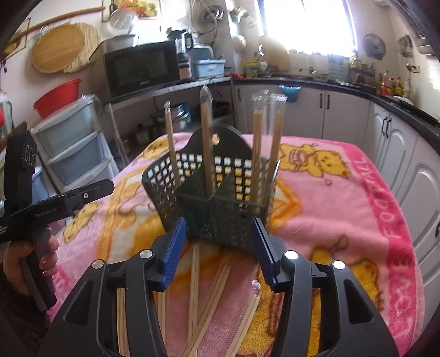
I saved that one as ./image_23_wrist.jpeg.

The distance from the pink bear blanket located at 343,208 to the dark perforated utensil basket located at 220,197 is 25.5 centimeters.
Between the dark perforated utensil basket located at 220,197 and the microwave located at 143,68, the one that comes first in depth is the dark perforated utensil basket.
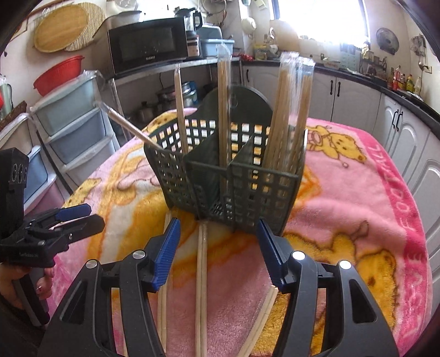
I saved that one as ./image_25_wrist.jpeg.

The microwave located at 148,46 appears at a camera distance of 56.4 centimeters.
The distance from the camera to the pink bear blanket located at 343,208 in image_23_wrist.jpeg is 25.6 centimeters.
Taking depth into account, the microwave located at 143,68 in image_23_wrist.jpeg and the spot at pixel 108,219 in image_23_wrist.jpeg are 74.0 centimeters apart.
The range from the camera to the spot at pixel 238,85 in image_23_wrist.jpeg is 140.5 centimeters.
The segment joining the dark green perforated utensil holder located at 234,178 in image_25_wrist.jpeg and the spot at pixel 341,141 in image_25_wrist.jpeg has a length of 38.9 centimeters.
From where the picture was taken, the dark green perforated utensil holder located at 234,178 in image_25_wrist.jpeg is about 15.5 centimeters away.
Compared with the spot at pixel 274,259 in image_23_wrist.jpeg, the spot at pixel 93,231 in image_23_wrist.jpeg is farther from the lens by 21.6 centimeters.
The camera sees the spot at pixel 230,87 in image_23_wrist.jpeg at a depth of 141.2 centimeters.
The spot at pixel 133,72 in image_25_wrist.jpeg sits 62.0 centimeters from the camera.
